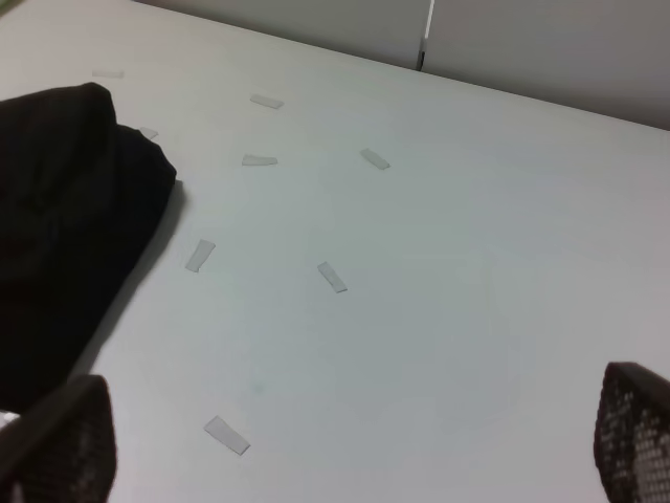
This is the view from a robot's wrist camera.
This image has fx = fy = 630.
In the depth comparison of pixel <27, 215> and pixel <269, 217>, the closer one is pixel <27, 215>.
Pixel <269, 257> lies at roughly 46.1 cm from the camera.
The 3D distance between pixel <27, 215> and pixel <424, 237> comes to 27.9 cm.
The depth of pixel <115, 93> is 58.3 cm.
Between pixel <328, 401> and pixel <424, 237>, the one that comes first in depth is pixel <328, 401>.
